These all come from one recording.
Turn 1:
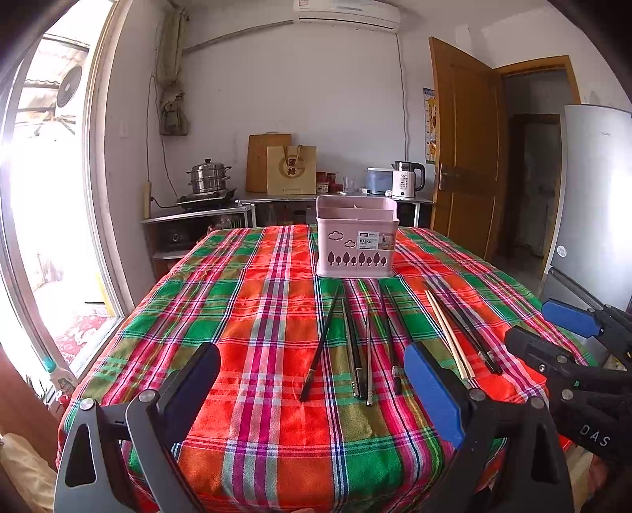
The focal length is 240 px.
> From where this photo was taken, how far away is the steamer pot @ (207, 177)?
1.33 meters
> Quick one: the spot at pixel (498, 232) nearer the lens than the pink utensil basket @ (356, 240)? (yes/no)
no
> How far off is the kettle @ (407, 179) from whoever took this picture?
1.29 meters
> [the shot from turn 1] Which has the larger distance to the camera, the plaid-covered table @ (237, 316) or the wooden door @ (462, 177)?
the wooden door
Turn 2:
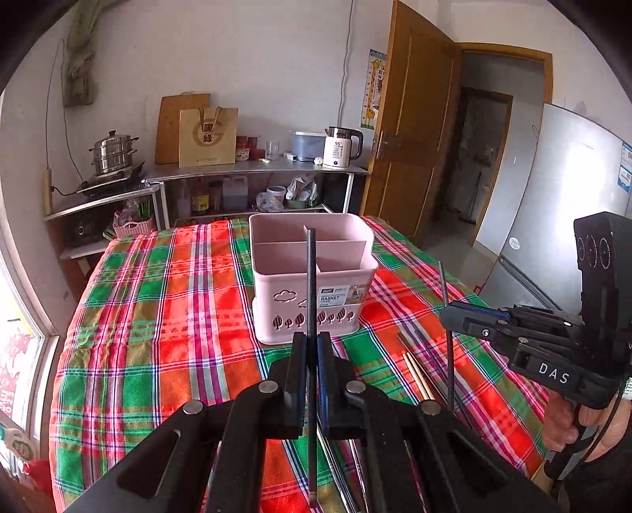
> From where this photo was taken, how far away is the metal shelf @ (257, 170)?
1.06 meters
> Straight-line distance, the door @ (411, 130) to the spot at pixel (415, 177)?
0.37 meters
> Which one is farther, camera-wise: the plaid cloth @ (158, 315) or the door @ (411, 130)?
the door
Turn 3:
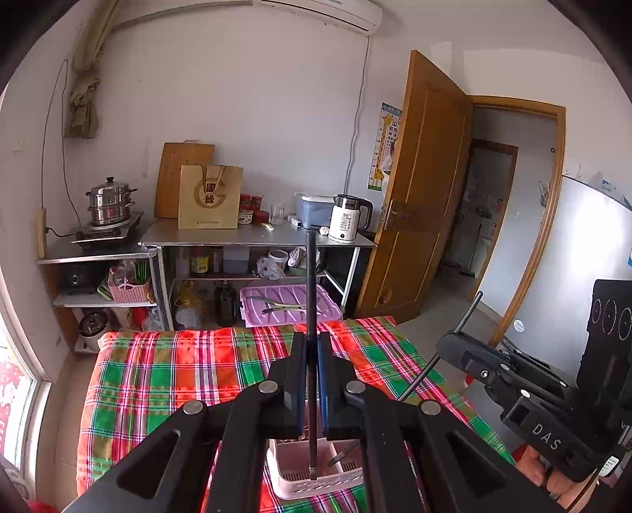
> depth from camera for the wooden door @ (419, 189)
1.32 meters
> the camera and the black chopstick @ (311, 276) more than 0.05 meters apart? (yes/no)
yes
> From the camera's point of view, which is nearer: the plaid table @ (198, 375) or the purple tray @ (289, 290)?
the plaid table
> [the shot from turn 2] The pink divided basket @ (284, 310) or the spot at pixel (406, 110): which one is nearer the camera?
the pink divided basket @ (284, 310)
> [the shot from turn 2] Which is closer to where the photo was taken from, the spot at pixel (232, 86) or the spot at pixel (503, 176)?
the spot at pixel (232, 86)
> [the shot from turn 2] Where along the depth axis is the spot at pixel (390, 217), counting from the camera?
1.63 meters
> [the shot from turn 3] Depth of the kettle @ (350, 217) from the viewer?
1.19 meters
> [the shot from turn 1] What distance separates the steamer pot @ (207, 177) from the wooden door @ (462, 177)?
1.68 meters
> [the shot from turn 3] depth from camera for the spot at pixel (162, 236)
0.94 meters
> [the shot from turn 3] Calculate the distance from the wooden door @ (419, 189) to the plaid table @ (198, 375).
1.45 meters
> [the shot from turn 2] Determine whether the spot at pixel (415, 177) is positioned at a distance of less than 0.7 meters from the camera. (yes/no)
no
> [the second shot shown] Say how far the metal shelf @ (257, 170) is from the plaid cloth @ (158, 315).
0.94 meters
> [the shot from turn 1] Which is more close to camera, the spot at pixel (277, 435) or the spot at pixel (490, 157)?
the spot at pixel (277, 435)
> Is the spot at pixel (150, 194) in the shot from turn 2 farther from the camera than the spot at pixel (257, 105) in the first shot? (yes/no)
no
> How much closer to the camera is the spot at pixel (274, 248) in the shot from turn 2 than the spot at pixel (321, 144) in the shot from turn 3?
1.12 meters
